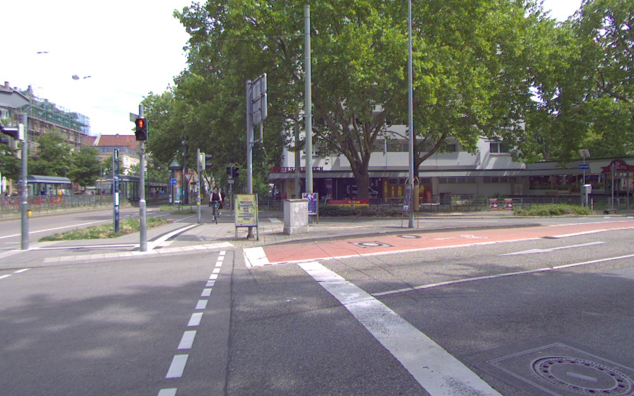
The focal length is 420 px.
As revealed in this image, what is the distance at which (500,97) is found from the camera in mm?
34378

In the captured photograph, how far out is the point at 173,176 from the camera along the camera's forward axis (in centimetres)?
4120

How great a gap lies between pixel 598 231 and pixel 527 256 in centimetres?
680

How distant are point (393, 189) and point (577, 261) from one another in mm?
36297

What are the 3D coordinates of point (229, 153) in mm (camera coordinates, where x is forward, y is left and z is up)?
(49435, 10507, 5184)

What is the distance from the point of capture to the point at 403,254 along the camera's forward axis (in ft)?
32.4

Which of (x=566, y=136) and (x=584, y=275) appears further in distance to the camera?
(x=566, y=136)

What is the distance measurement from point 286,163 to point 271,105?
17.1 metres

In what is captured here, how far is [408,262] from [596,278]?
314cm

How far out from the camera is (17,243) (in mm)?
11824

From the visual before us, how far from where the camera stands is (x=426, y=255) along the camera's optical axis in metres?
9.52

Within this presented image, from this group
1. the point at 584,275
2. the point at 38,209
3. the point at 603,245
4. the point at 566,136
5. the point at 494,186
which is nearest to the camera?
the point at 584,275

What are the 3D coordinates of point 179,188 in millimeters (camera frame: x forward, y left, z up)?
(46209, 15416, 1060)

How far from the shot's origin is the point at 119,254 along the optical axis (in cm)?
960

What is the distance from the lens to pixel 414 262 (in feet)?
28.0

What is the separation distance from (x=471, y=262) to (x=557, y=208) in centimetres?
2039

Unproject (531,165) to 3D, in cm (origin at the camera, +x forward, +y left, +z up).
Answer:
(4428, -2232, 329)

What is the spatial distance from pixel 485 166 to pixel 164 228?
122ft

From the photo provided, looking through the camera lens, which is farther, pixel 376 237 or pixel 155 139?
pixel 155 139

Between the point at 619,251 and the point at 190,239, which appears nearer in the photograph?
the point at 619,251

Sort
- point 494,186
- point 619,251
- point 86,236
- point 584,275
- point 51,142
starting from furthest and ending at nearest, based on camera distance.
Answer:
1. point 51,142
2. point 494,186
3. point 86,236
4. point 619,251
5. point 584,275

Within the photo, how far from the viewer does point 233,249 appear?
33.6 feet

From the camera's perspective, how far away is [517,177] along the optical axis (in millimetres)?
46423
